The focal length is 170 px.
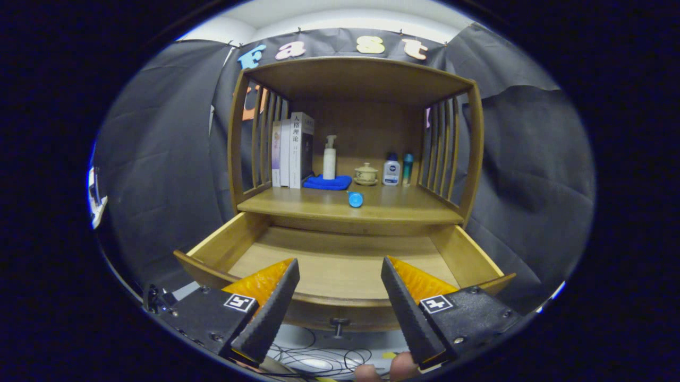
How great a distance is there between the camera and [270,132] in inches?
18.24

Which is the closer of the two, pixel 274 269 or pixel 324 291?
pixel 274 269

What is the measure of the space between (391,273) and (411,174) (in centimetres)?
56.6

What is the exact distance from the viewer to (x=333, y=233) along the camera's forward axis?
45.7 cm

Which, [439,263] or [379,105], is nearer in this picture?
[439,263]

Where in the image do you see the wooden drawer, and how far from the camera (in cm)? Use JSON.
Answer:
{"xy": [212, 249], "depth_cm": 22.1}

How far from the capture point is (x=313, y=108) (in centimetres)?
57.5

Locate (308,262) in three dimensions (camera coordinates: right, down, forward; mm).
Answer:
(-77, 171, 333)

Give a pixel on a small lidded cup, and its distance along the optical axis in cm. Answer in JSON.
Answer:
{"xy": [365, 173], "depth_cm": 57.3}

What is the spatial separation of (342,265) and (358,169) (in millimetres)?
373

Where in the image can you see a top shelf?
[361,71]

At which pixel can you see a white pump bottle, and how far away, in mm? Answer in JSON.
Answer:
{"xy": [330, 158], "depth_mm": 579}

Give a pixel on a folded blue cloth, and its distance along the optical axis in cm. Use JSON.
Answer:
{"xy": [328, 182], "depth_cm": 53.4}

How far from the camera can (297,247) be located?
384 mm

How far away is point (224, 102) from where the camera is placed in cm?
72.7

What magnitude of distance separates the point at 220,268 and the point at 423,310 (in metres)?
0.343

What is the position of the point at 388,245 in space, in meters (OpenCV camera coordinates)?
(0.110, 0.156, 0.409)

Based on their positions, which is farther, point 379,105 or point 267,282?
point 379,105

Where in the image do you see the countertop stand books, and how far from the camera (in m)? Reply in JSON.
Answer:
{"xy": [292, 149], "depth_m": 0.482}

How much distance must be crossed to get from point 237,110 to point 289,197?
0.286m

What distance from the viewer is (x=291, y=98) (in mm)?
530

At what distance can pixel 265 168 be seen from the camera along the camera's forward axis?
0.500 meters

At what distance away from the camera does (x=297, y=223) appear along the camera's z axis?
0.468 meters
